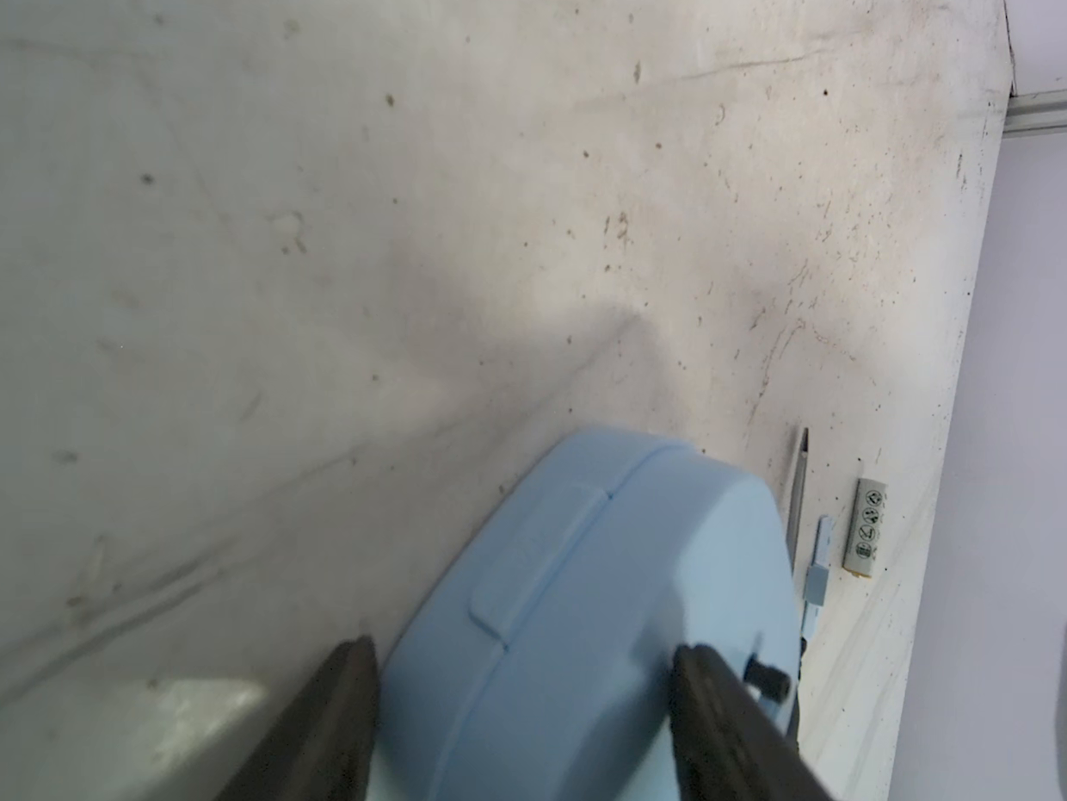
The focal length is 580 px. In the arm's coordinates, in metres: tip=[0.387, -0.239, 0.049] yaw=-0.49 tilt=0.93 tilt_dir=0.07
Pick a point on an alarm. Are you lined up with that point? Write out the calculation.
Alarm: pixel (569, 599)
Going straight down, the gripper lands at: (531, 678)
Error right in the image ≈ 0.004 m
Error up in the image ≈ 0.012 m
Image right, in the arm's axes = (cos(yaw), sin(yaw)) = (cos(-0.49), sin(-0.49)) = (0.882, -0.471)
Image up, in the arm's axes = (-sin(yaw), cos(yaw)) = (0.471, 0.882)
Move = error right · image right + error up · image up = 0.004 · (0.882, -0.471) + 0.012 · (0.471, 0.882) = (0.009, 0.009) m
Goal = tip + move = (0.387, -0.239) + (0.009, 0.009) = (0.396, -0.230) m
Distance to move = √(0.009² + 0.009²) = 0.013 m
Lined up (within 0.02 m)? 0.013 < 0.02, so yes
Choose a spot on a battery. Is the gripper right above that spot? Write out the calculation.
Battery: pixel (866, 529)
Going straight down, the gripper lands at: (531, 678)
Error right in the image ≈ 0.285 m
Error up in the image ≈ -0.048 m, ignoring height (the point only appears above the landing spot because of the viewpoint)
Image right, in the arm's axes = (cos(yaw), sin(yaw)) = (cos(-0.49), sin(-0.49)) = (0.882, -0.471)
Image up, in the arm's axes = (-sin(yaw), cos(yaw)) = (0.471, 0.882)
Move = error right · image right + error up · image up = 0.285 · (0.882, -0.471) + (-0.048) · (0.471, 0.882) = (0.229, -0.177) m
Goal = tip + move = (0.387, -0.239) + (0.229, -0.177) = (0.616, -0.416) m
Distance to move = √(0.229² + (-0.177)²) = 0.289 m
Lined up (within 0.02 m)? 0.289 ≥ 0.02, so no
